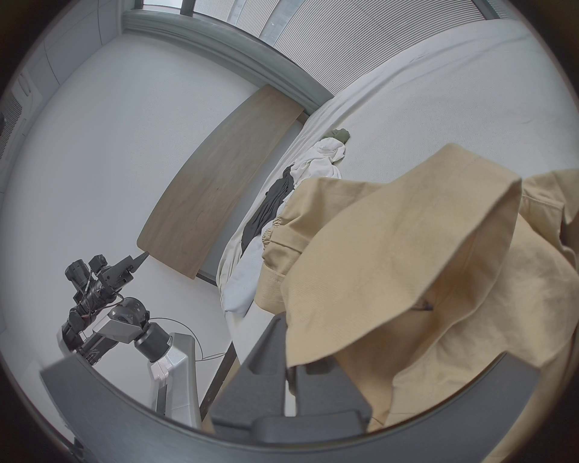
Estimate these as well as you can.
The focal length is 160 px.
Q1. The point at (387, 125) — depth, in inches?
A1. Approx. 9.8 in.

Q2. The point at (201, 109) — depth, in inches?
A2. Approx. 33.1 in.

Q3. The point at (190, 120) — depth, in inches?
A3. Approx. 31.8 in.

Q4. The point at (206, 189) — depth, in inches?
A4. Approx. 32.3 in.

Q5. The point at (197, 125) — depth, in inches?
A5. Approx. 32.9 in.

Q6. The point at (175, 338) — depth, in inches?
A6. Approx. 11.3 in.

